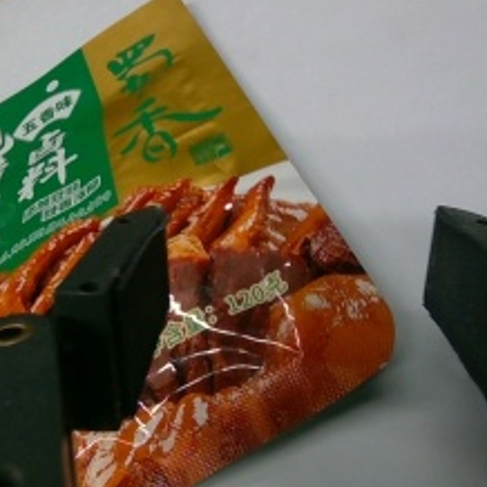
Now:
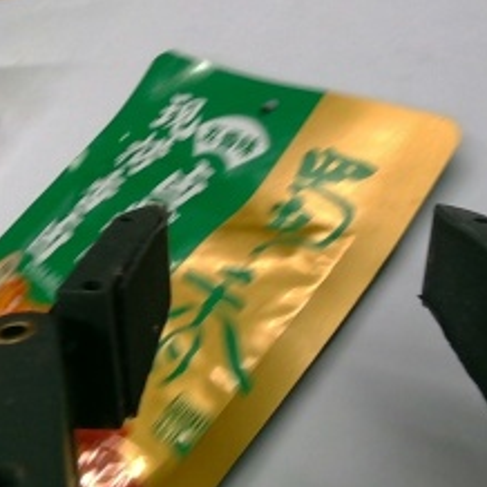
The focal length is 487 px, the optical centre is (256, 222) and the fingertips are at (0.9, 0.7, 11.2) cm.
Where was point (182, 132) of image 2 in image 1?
[3, 149]
